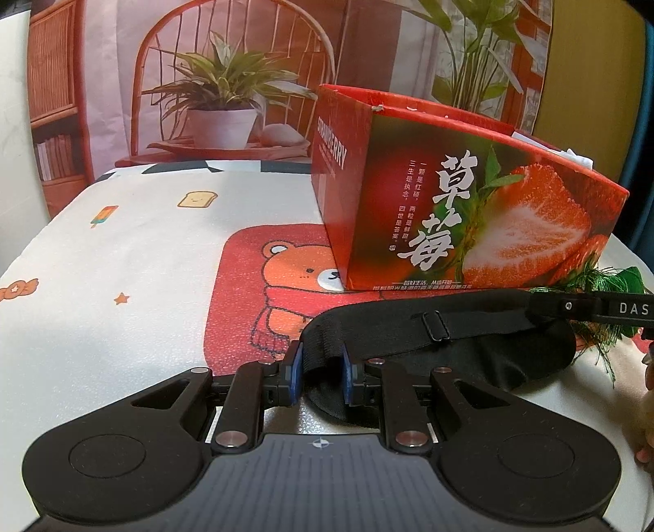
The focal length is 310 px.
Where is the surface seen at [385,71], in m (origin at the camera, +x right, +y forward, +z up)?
(0.124, 0.502, 0.406)

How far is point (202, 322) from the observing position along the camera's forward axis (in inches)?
7.19

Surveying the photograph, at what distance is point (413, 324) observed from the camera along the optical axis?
16.7cm

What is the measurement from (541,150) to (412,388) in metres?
0.194

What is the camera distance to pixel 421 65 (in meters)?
0.492

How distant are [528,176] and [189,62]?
23.45 inches

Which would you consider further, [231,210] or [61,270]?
[231,210]

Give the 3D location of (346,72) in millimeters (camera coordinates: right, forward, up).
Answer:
(44, 499, 393)

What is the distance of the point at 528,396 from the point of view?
0.150m

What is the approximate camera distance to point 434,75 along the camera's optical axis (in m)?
0.507

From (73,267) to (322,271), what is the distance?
226 mm

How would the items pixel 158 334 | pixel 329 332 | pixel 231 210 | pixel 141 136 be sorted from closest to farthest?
pixel 329 332, pixel 158 334, pixel 231 210, pixel 141 136

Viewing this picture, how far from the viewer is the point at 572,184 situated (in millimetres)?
179

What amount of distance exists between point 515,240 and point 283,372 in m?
0.206

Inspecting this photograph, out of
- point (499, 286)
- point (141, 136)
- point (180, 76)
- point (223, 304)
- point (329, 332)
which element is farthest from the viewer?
point (141, 136)

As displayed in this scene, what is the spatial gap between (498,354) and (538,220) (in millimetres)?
120

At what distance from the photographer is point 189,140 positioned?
0.544m

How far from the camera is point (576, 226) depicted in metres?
0.206

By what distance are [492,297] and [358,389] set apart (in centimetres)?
13.5

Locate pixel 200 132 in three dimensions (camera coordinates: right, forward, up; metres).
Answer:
(-0.251, 0.538, 0.289)

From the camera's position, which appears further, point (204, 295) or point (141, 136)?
point (141, 136)

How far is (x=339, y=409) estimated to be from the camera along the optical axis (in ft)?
0.448

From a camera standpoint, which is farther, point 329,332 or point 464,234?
point 464,234
